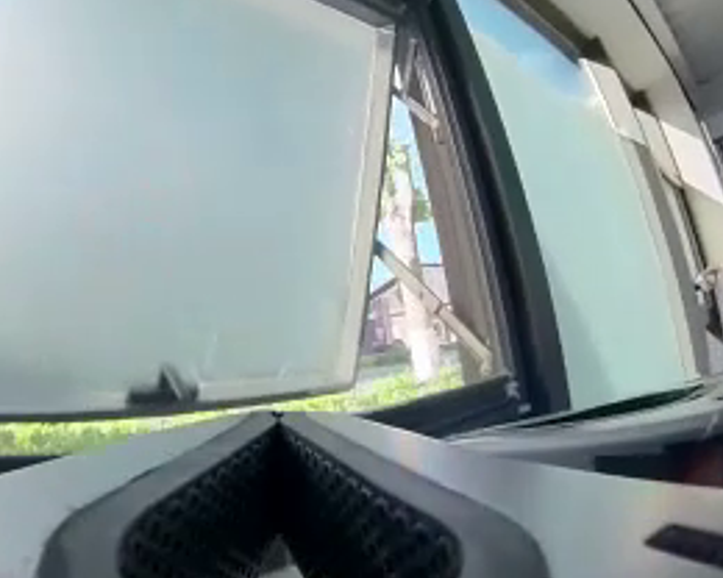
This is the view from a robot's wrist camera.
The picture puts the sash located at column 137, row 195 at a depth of 56.2 centimetres.
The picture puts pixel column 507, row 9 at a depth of 143.7 centimetres.
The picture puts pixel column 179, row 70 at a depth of 55.8 centimetres.
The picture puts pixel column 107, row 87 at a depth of 49.1 centimetres.
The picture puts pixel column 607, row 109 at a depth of 197.4 centimetres.
